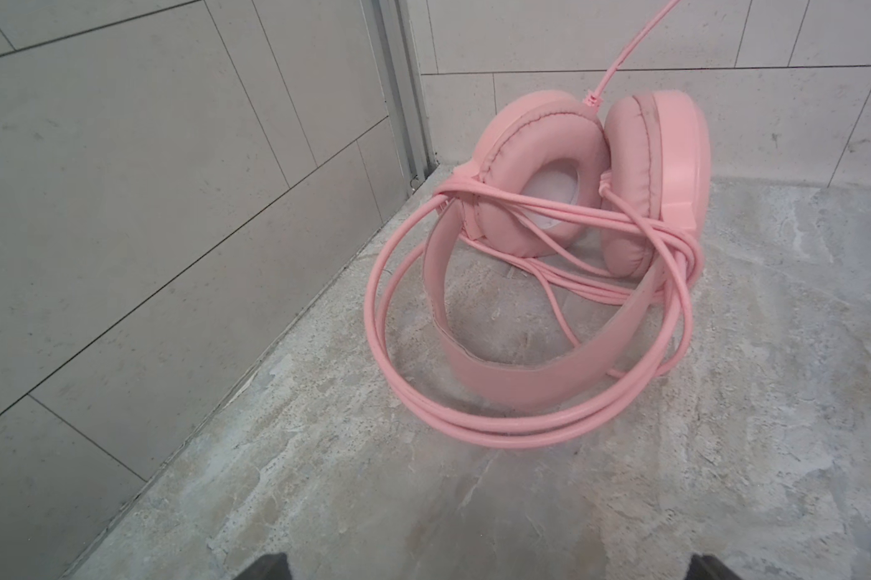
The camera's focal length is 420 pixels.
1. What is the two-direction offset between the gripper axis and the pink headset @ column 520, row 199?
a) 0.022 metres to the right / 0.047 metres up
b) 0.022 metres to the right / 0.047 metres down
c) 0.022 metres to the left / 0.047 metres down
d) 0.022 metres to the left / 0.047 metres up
a
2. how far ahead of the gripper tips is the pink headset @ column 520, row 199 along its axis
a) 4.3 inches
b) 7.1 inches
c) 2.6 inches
b
